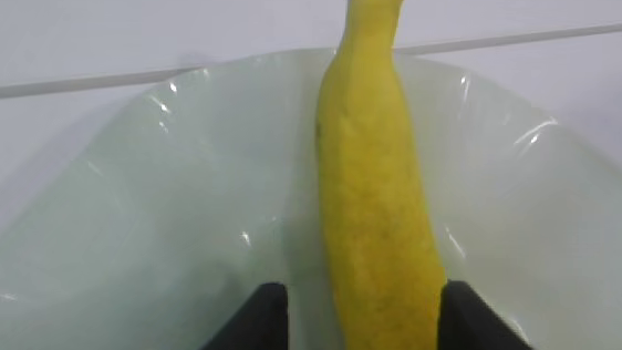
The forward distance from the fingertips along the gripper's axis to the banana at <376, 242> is 0.059 m.
